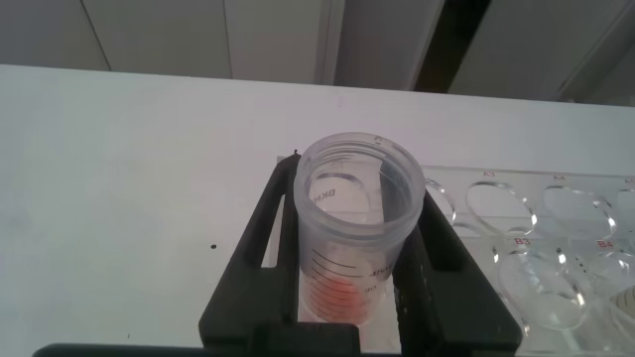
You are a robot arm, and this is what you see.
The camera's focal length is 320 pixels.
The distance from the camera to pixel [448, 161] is 0.252m.
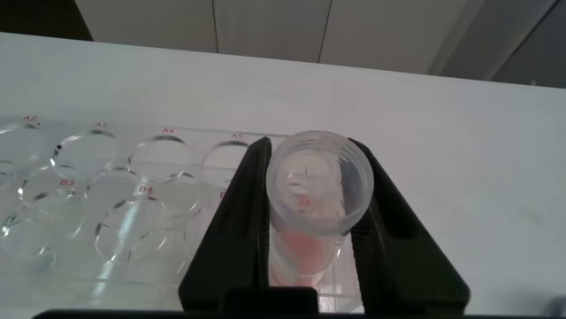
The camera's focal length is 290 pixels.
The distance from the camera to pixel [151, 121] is 0.235m.
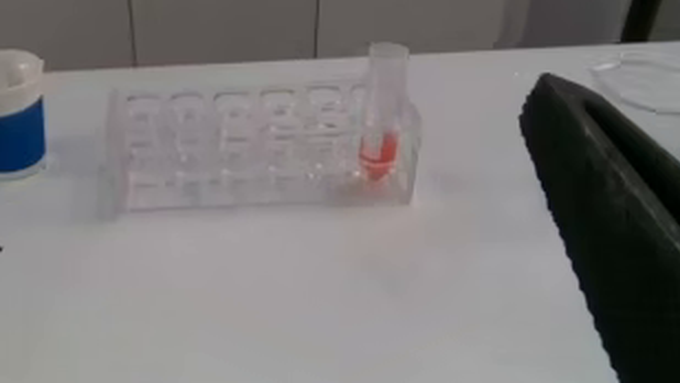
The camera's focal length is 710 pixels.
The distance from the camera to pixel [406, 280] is 0.519m.
